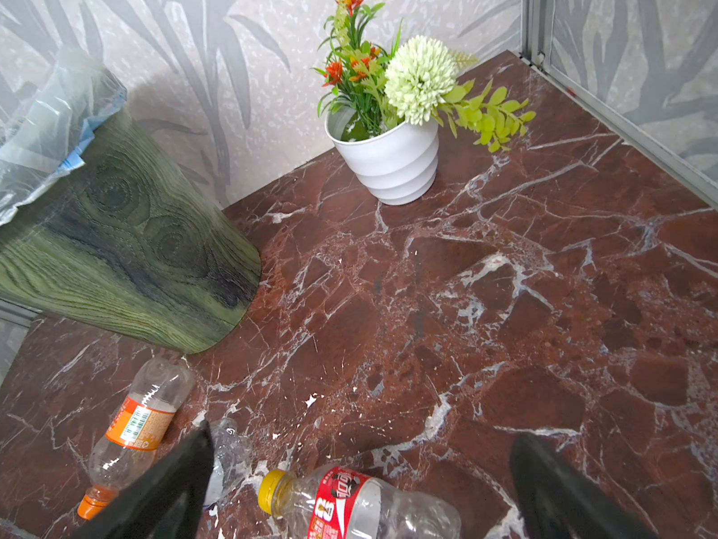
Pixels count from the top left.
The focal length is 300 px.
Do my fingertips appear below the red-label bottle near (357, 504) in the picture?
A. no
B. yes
A
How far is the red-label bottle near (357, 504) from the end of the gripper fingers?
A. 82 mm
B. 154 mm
B
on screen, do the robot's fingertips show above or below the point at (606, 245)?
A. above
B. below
B
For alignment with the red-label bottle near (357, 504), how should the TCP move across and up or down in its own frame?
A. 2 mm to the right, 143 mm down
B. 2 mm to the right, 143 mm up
A
